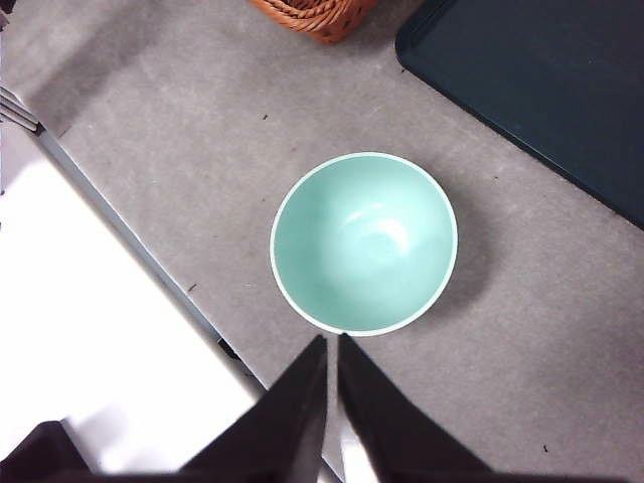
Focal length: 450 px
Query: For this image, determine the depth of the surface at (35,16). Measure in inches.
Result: about 19.9 in
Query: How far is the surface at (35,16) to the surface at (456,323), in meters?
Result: about 0.554 m
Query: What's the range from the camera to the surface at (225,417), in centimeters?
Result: about 33.0 cm
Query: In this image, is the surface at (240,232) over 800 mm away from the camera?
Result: no
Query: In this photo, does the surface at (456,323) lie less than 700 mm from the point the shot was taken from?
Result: yes
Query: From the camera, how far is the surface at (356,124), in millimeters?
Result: about 369 mm
